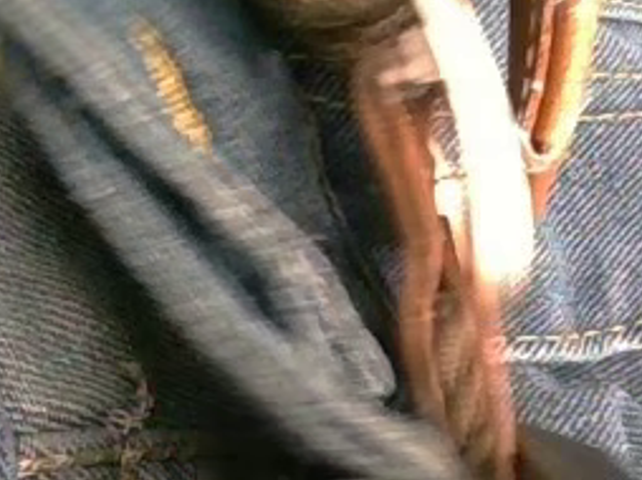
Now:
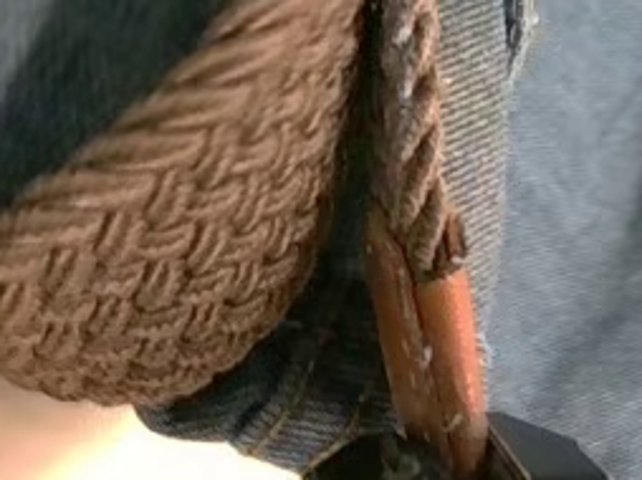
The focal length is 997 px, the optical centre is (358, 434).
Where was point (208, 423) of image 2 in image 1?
on the gripper
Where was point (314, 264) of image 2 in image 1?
moved
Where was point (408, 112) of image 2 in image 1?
moved
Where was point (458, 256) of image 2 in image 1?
moved
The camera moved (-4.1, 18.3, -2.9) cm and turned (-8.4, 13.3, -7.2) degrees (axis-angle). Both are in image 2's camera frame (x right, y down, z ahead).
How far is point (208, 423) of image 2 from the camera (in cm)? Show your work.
In image 1: it moves with the camera, so can't triangulate
Depth by eye ≈ 10.7 cm
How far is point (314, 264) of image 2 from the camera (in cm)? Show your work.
In image 1: it moved, so can't triangulate
Depth by eye ≈ 9.1 cm
